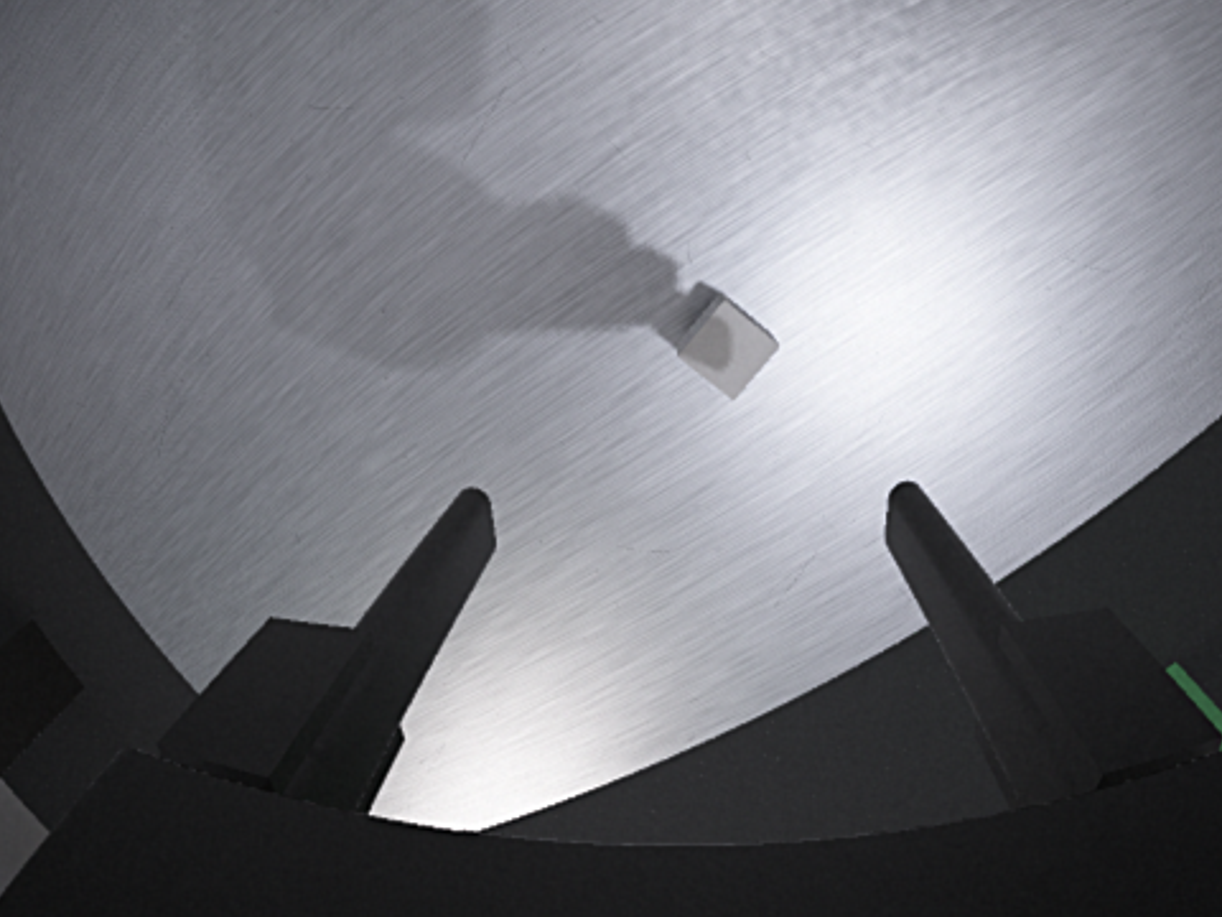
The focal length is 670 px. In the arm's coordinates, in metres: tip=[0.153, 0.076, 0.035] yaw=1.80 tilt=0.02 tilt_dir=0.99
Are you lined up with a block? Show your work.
Block: pixel (726, 347)
Going straight down, the gripper lands at: (689, 373)
Offset right in the picture ≈ 0.014 m
Offset up in the picture ≈ 0.015 m
Picture right, in the arm's axes = (cos(yaw), sin(yaw)) = (cos(1.80), sin(1.80)) = (-0.227, 0.974)
Picture up, in the arm's axes = (-sin(yaw), cos(yaw)) = (-0.974, -0.227)
Move = offset right × picture right + offset up × picture up = 0.014 × (-0.227, 0.974) + 0.015 × (-0.974, -0.227) = (-0.018, 0.010) m
Goal = tip + move = (0.153, 0.076) + (-0.018, 0.010) = (0.135, 0.086) m
Distance to move = √((-0.018)² + 0.010²) = 0.021 m
Lined up (within 0.02 m)? 0.021 ≥ 0.02, so no
